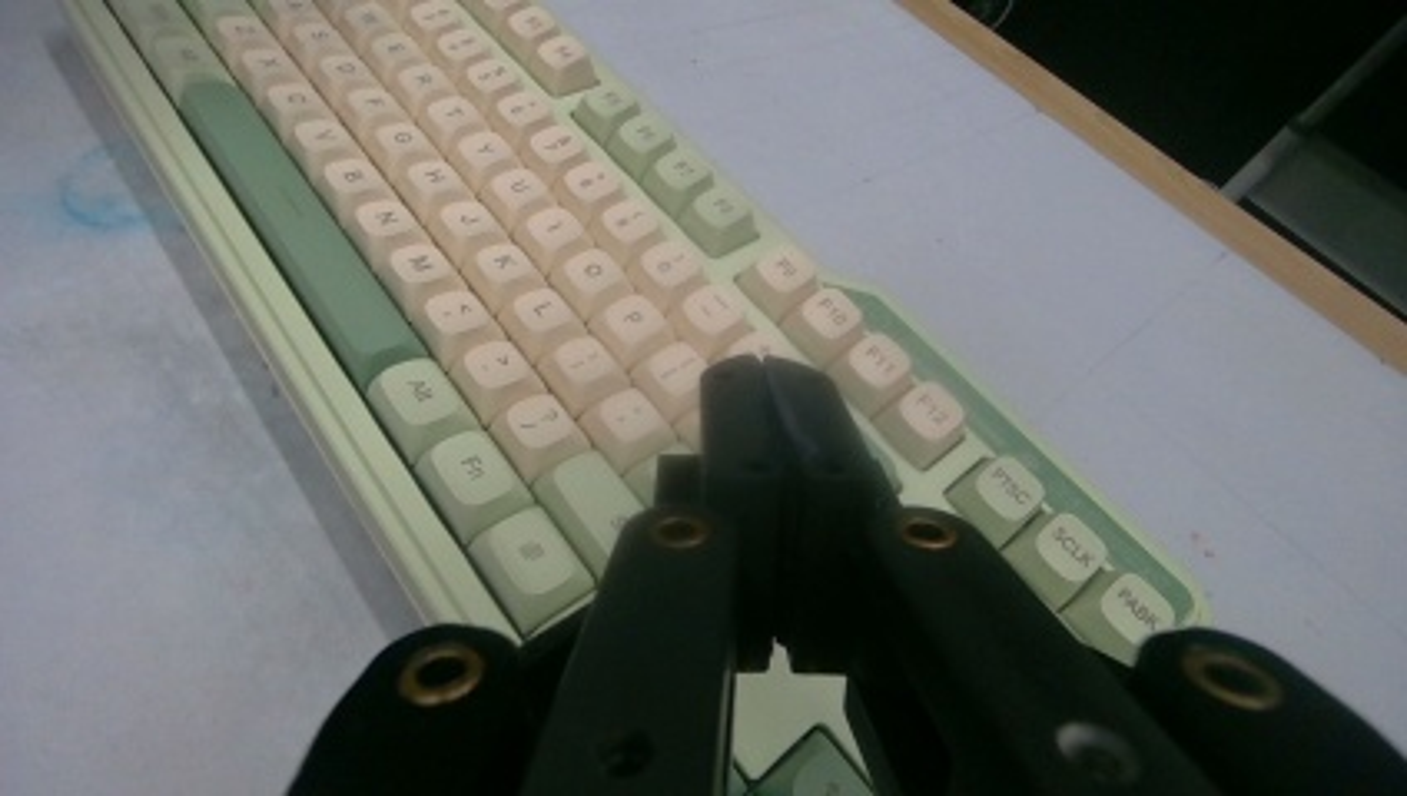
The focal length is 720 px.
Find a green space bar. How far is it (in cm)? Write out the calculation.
Location: (370, 336)
Endpoints: (267, 247), (323, 210)
Size in pixels = √((323 − 267)² + (247 − 210)²) = 67 px
Real size ≈ 1.7 cm
Depth = focal length × real size / size in pixels = 720 × 1.7 / 67 = 18.3 cm
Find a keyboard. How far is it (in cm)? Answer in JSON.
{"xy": [496, 257], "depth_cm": 19.2}
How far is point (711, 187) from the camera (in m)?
0.22
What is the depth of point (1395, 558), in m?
0.25
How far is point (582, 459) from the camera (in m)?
0.16
